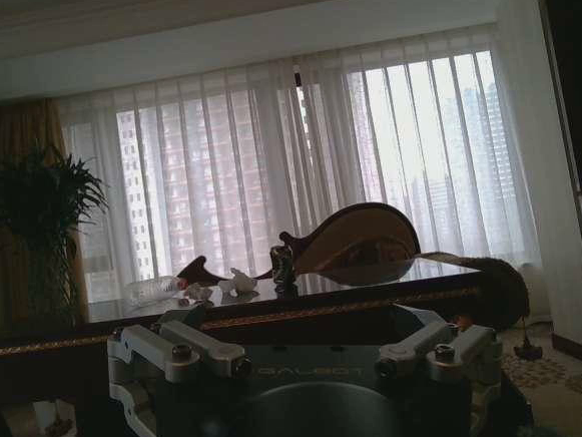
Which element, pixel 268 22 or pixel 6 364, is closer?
pixel 6 364

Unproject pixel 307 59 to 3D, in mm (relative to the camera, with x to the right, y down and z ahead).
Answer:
(124, -1237, 3059)

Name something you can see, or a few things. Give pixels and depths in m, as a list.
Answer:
- can (282, 264): 0.965 m

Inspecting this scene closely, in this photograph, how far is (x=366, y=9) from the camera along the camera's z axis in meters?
2.357

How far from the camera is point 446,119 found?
2.979m

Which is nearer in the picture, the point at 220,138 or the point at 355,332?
the point at 355,332

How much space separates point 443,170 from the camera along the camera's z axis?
2.959m

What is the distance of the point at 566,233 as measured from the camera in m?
2.170

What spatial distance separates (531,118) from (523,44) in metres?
0.426

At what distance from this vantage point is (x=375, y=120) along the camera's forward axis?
9.891ft

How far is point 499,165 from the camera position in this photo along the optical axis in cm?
294.4

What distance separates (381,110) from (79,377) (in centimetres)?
274.6

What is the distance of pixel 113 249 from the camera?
305.3cm

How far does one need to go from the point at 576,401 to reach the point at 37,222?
2970mm

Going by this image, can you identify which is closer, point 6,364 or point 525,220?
point 6,364

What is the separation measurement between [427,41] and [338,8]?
42.01 inches

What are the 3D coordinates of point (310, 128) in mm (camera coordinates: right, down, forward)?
(145, -690, 3030)

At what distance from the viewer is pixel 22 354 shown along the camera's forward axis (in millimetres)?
802
